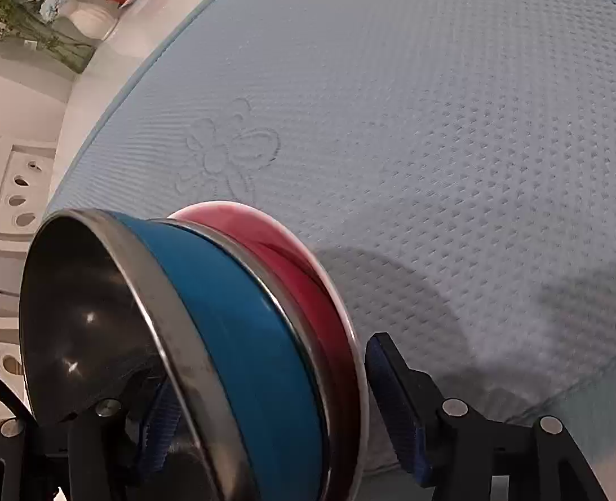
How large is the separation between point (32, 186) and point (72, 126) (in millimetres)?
187

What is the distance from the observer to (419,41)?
17.9 cm

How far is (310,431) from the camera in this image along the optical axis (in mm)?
77

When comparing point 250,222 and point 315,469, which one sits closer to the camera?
point 315,469

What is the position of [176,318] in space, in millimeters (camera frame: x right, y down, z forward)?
(-26, 14, 66)

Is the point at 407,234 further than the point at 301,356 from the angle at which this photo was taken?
Yes

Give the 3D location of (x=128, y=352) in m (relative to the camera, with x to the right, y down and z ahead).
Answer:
(-0.074, 0.043, 0.126)

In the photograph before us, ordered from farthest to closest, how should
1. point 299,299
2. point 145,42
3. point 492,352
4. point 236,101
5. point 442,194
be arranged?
point 145,42
point 236,101
point 442,194
point 492,352
point 299,299

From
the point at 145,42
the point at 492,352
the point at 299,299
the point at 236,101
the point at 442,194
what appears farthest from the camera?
the point at 145,42

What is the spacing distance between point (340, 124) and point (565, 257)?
144mm

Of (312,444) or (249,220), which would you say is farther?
(249,220)

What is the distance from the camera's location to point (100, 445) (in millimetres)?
55

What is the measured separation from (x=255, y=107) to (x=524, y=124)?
0.188m

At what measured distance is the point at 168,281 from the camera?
7.0cm

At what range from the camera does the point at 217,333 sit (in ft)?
0.232

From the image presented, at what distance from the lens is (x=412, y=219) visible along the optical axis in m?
0.164

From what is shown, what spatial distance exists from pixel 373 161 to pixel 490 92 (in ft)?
0.253

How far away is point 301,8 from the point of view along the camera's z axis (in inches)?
9.58

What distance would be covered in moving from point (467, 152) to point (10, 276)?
127.8cm

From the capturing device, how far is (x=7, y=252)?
1.673 ft

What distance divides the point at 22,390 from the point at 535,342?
70.4 centimetres

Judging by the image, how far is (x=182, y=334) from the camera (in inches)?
2.53

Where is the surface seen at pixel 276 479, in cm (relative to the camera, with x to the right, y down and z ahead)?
(-0.6, 5.1, 6.5)
